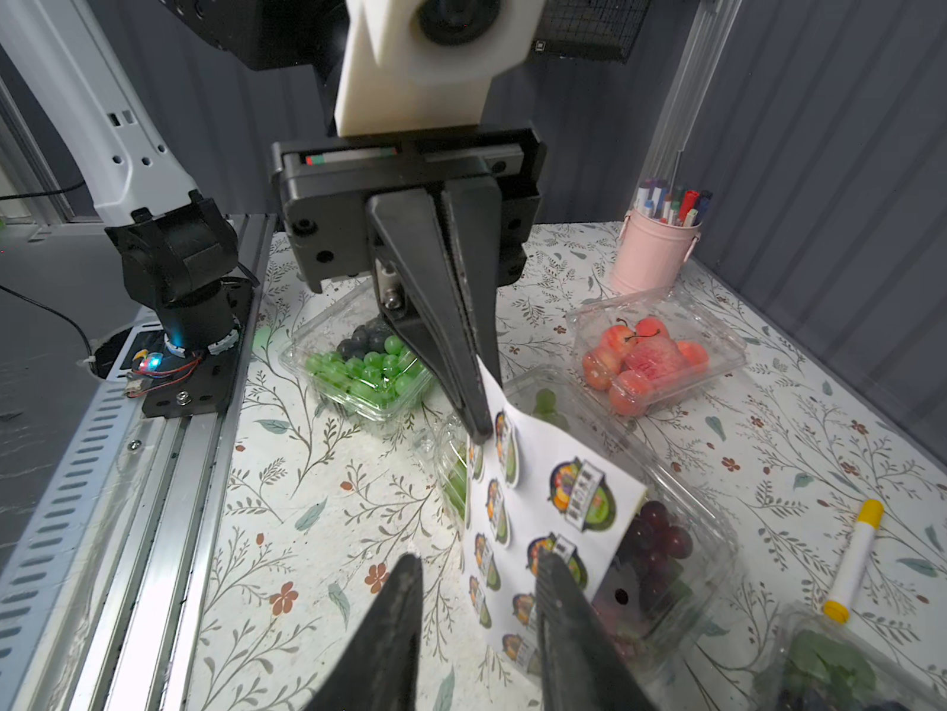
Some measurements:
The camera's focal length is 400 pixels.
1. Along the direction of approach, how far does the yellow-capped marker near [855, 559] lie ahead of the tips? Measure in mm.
162
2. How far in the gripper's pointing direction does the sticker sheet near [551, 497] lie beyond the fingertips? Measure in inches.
0.5
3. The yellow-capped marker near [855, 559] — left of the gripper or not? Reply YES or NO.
NO
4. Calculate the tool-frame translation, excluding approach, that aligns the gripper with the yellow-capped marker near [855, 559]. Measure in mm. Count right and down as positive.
305, 204
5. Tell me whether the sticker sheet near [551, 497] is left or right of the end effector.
right
